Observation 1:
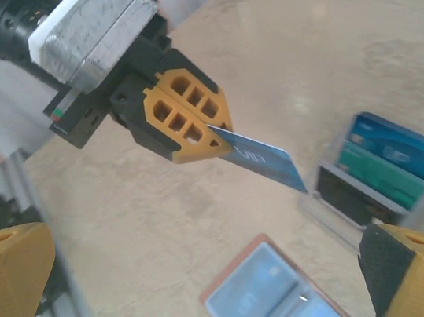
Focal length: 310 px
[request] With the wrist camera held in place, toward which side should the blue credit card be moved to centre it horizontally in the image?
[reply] Left.
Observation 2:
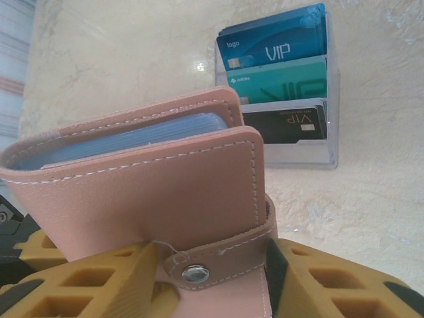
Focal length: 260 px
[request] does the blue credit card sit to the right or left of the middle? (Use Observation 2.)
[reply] Right.
